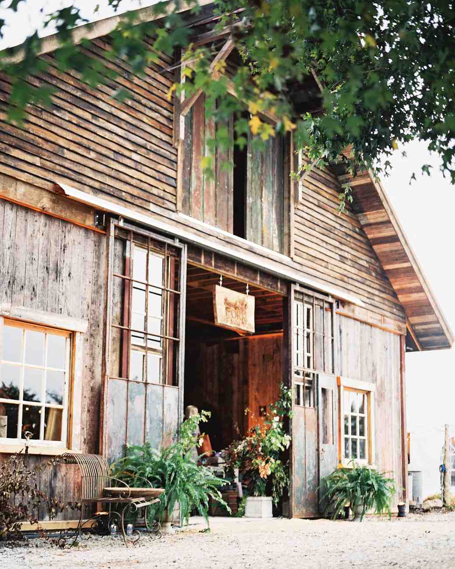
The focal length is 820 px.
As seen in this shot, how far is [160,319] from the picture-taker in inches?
382

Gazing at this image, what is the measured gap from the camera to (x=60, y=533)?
785 cm

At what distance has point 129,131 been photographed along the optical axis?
9.54 meters

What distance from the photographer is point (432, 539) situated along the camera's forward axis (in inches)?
351

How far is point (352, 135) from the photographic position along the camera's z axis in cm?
757

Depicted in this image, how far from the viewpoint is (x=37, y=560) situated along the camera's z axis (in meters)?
6.52

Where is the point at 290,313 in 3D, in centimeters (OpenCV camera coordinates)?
(94, 43, 1215)

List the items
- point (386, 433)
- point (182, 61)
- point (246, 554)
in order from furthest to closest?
1. point (386, 433)
2. point (246, 554)
3. point (182, 61)

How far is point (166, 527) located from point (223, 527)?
1.40 m

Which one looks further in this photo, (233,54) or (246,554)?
(233,54)

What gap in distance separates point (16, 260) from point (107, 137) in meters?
1.98

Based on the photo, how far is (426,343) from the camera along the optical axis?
1644cm

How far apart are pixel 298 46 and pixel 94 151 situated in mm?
2848

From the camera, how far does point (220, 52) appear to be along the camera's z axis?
945 cm

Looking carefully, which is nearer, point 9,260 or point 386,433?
point 9,260

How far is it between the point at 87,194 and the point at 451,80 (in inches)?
173

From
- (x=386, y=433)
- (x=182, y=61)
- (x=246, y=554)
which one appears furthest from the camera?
(x=386, y=433)

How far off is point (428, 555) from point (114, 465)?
3305 mm

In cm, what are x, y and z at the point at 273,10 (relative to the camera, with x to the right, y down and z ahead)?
(22, -133, 395)

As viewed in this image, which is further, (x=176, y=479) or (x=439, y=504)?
(x=439, y=504)

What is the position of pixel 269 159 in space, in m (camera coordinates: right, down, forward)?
(0.63, -1.87, 12.25)

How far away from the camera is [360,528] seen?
411 inches

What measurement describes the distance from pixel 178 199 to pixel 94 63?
6336 millimetres
